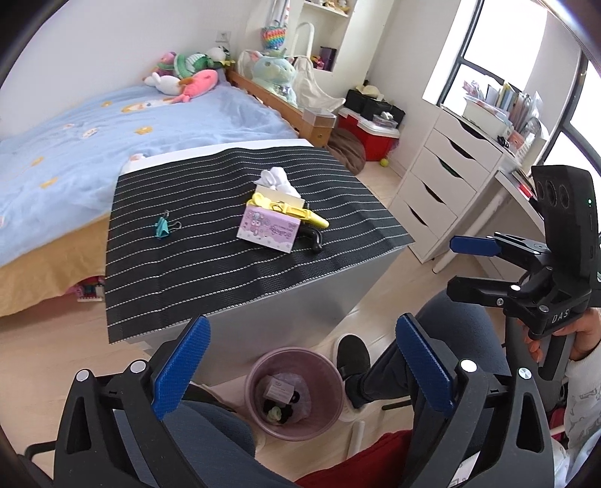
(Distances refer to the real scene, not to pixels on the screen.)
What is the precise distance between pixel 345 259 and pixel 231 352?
9.33 inches

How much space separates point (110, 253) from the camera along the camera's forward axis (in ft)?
0.69

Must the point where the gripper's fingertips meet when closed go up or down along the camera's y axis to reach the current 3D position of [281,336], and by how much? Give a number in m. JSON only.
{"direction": "down", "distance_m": 0.111}

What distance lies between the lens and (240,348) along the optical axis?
0.34 m

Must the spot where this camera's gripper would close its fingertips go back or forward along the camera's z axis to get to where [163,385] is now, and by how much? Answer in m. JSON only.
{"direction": "back", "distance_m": 0.071}

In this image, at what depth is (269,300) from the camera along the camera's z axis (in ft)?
0.79

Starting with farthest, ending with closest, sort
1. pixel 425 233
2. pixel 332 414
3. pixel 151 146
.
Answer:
pixel 425 233, pixel 151 146, pixel 332 414

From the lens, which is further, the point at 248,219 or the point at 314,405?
the point at 314,405

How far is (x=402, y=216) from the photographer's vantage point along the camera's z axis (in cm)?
109.6

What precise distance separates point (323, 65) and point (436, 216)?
1.27 m

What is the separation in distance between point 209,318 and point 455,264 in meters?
1.33

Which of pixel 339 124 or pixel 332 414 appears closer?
pixel 332 414

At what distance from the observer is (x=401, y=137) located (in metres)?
1.49

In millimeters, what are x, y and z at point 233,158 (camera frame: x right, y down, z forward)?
(-122, -167, 367)

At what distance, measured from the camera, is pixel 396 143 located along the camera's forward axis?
1.54 metres

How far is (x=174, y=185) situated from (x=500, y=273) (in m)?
1.65

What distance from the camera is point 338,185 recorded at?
0.39 metres

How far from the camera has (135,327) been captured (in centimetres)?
17.2

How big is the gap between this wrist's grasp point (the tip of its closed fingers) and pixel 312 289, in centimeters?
14.4

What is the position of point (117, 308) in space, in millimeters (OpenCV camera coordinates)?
(-192, 56, 177)

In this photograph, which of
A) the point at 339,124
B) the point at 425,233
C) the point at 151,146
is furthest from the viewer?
the point at 339,124

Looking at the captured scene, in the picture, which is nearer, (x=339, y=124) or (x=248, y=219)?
(x=248, y=219)

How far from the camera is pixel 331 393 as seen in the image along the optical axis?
46.4 cm

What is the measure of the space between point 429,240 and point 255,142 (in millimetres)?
907

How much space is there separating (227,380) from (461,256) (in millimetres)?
1384

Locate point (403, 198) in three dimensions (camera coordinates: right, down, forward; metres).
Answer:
(0.503, -0.279, 1.058)

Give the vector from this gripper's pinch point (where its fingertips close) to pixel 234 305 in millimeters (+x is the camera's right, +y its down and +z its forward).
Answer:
(-66, 15, 85)
